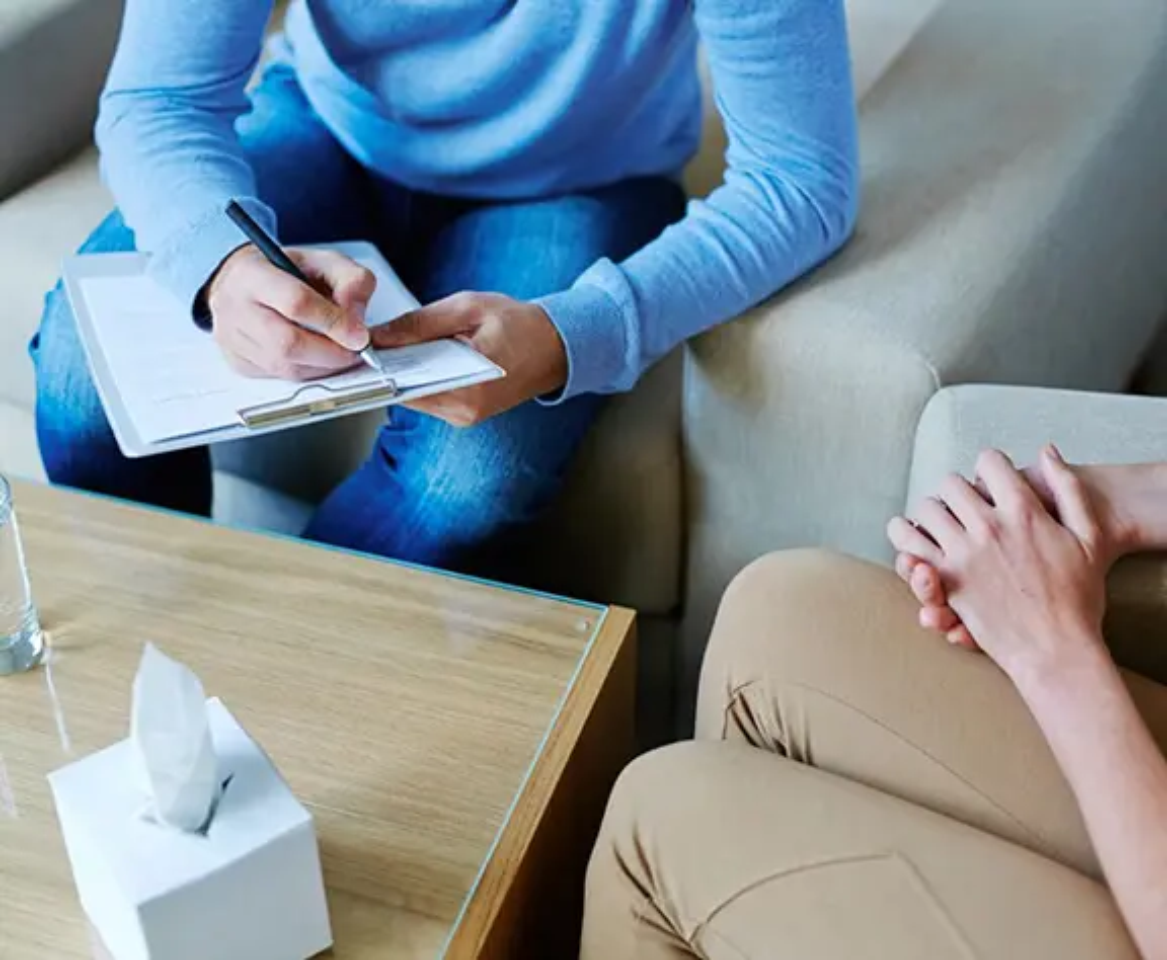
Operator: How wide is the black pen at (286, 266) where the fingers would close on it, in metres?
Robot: 0.01 metres.
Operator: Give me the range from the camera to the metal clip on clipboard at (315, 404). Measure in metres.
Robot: 1.47 metres.
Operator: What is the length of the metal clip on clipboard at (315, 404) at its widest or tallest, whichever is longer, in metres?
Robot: 0.11 metres.
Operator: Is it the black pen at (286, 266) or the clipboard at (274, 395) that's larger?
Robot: The clipboard.
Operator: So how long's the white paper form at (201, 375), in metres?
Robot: 0.27 metres.
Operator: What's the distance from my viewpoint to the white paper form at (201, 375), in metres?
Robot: 1.52 metres.
